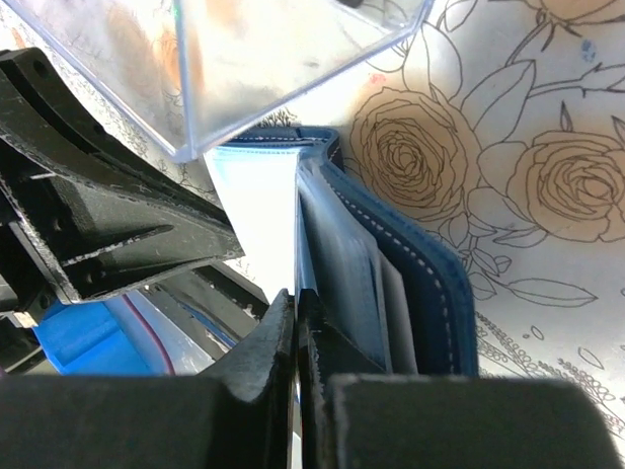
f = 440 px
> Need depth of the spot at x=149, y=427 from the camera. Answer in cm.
3.1
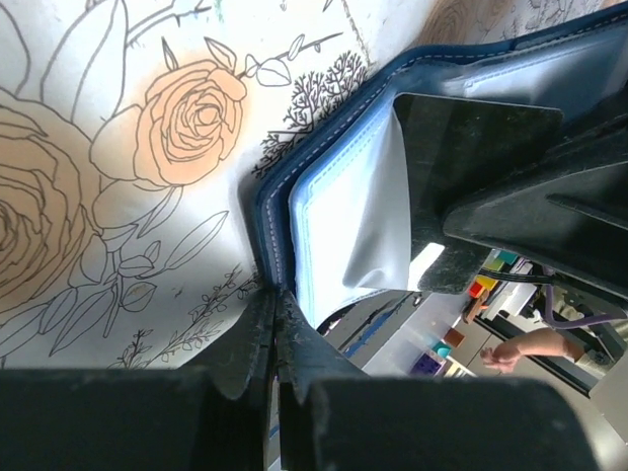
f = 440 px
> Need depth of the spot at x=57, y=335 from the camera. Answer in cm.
8.4
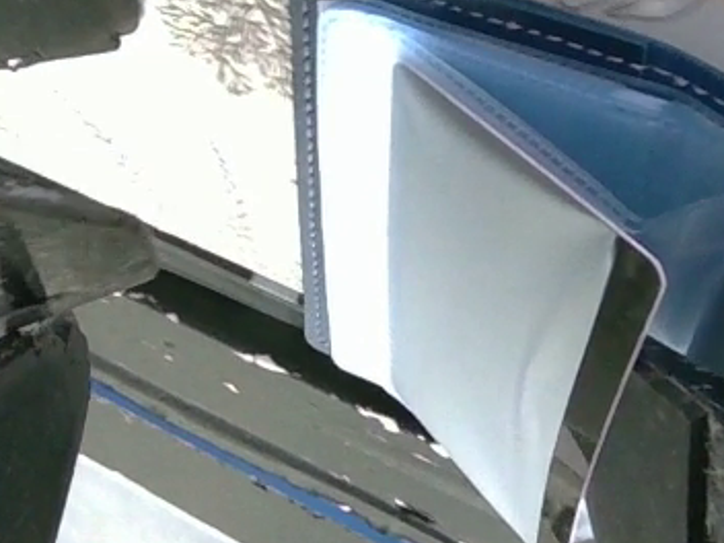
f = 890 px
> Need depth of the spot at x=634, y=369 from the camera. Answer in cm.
11.8
